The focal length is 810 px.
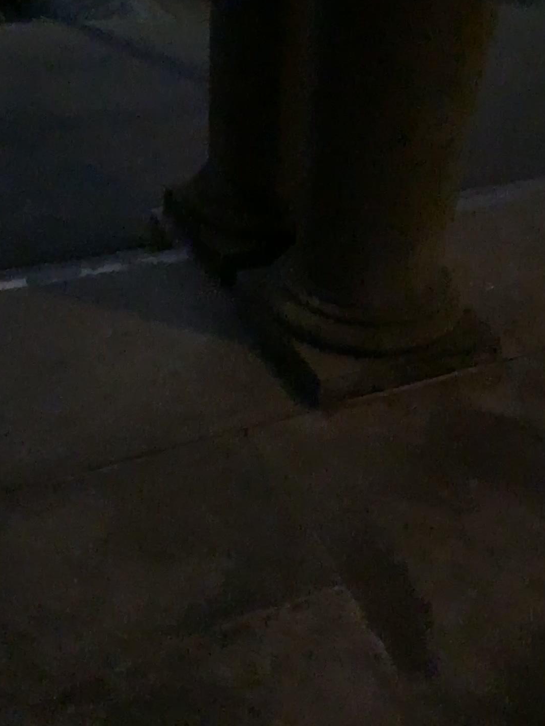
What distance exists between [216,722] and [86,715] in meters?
0.23

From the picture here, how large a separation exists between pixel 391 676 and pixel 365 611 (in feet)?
0.46

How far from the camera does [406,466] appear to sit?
1.96 m

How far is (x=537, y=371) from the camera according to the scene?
2.31 m

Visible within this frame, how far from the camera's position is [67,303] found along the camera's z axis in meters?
2.47

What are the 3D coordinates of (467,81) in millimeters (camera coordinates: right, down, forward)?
(448, -644, 1838)

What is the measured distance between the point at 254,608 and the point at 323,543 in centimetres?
23

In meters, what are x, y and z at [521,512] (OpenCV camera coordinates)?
(0.57, 0.34, 1.87)

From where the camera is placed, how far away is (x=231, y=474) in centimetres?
191

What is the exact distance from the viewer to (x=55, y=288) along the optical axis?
8.34 feet

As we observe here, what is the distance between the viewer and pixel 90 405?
2.07 meters

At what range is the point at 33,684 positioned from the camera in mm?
1458

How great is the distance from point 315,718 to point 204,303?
4.50ft

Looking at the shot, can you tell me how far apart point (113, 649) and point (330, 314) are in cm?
101

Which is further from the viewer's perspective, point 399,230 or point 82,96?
point 82,96

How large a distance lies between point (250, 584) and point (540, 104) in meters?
4.06

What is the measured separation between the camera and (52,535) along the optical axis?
1.73 m

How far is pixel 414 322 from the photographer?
7.18ft

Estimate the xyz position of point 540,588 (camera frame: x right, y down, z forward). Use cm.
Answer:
(55, 47, 170)
